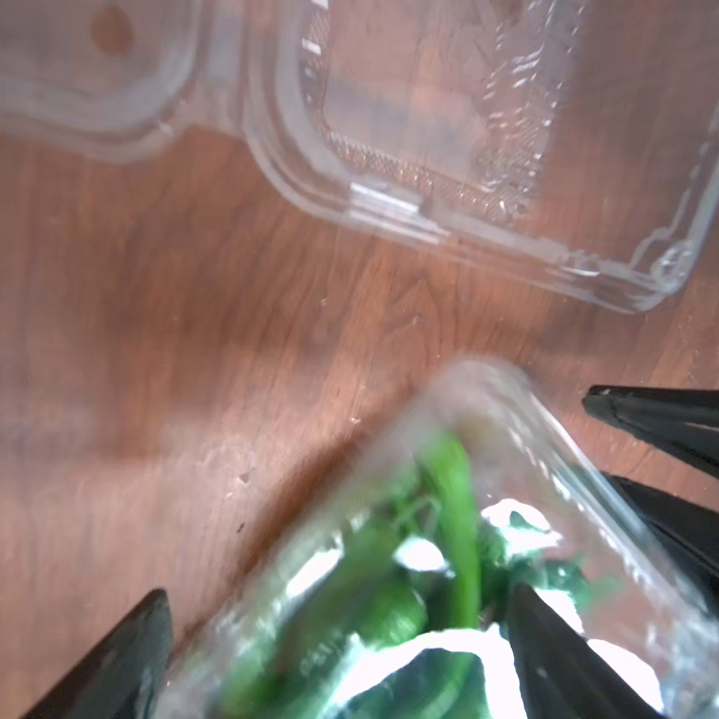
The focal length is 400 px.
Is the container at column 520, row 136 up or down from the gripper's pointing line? up
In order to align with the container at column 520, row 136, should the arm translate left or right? right
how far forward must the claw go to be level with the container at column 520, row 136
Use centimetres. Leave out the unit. 10.0
